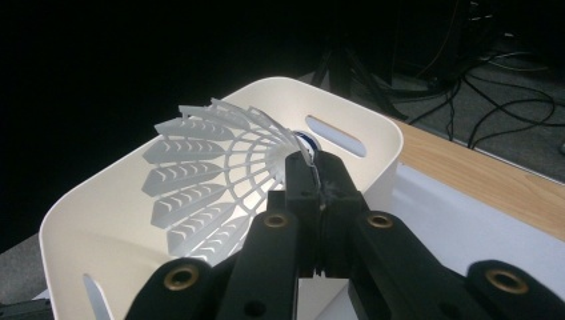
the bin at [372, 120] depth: 25 cm
